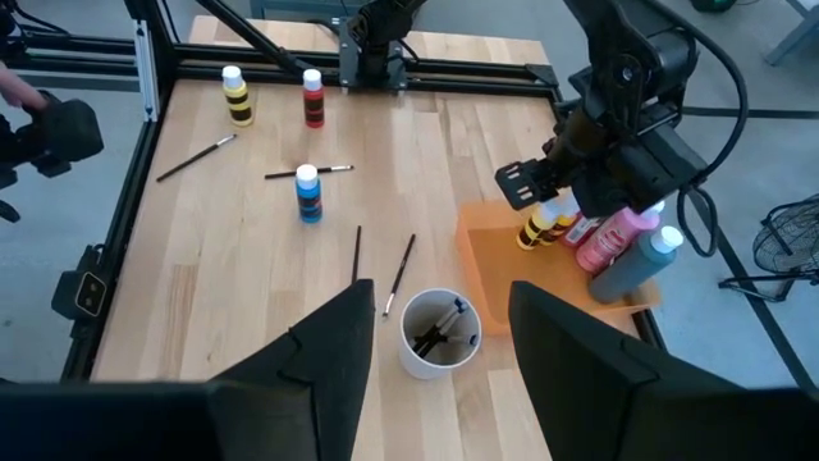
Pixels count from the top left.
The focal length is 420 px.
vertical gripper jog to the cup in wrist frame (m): 0.19 down
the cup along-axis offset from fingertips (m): 0.31
